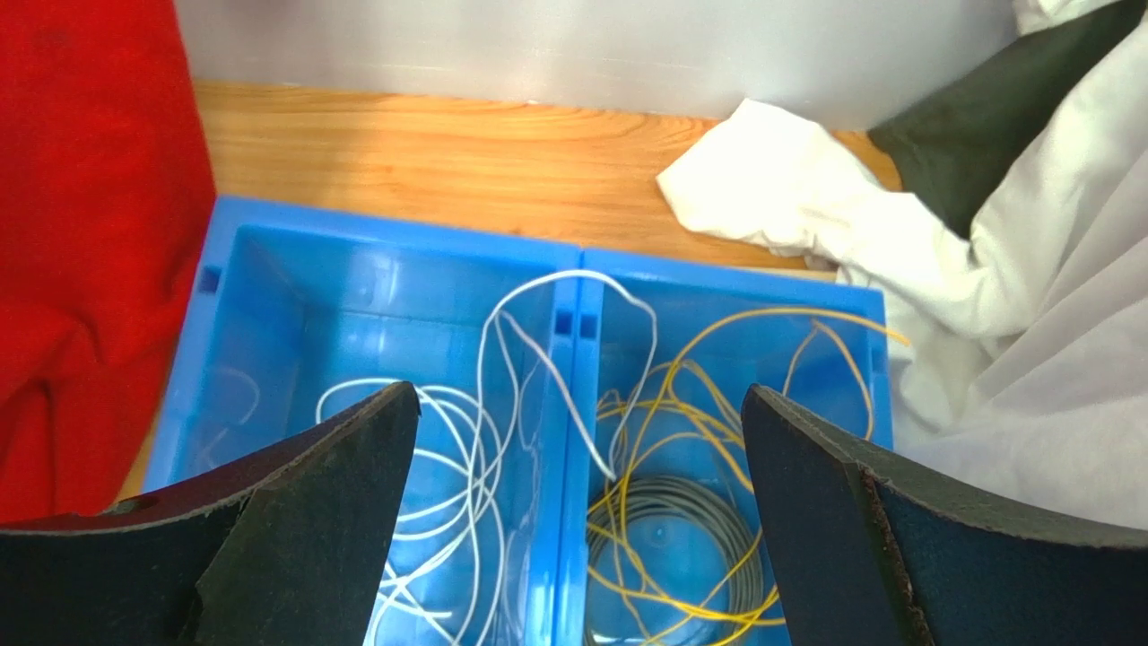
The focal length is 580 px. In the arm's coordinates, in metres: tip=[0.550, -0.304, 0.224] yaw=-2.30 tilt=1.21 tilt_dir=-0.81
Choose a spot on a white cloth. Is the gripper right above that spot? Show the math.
White cloth: at (1030, 424)
Where the gripper would land: (531, 448)
Gap right in the picture ~ 0.162 m
Gap up in the picture ~ 0.004 m
Picture right, in the arm's axes = (cos(yaw), sin(yaw)) = (cos(-2.30), sin(-2.30)) = (-0.666, -0.746)
Picture up, in the arm's axes = (-sin(yaw), cos(yaw)) = (0.746, -0.666)
Move = gap right * picture right + gap up * picture up = 0.162 * (-0.666, -0.746) + 0.004 * (0.746, -0.666) = (-0.105, -0.124) m
Target = tip + move = (0.550, -0.304) + (-0.105, -0.124) = (0.445, -0.428) m
Length of the move = sqrt((-0.105)**2 + (-0.124)**2) = 0.162 m
Lined up (within 0.02 m)? 0.162 >= 0.02, so no
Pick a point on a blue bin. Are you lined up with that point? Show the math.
Blue bin: at (341, 297)
Where the gripper would land: (531, 448)
Gap right in the picture ~ -0.099 m
Gap up in the picture ~ 0.087 m
Picture right, in the arm's axes = (cos(yaw), sin(yaw)) = (cos(-2.30), sin(-2.30)) = (-0.666, -0.746)
Picture up, in the arm's axes = (-sin(yaw), cos(yaw)) = (0.746, -0.666)
Move = gap right * picture right + gap up * picture up = -0.099 * (-0.666, -0.746) + 0.087 * (0.746, -0.666) = (0.131, 0.016) m
Target = tip + move = (0.550, -0.304) + (0.131, 0.016) = (0.681, -0.288) m
Length of the move = sqrt(0.131**2 + 0.016**2) = 0.132 m
Lined up (within 0.02 m)? 0.132 >= 0.02, so no
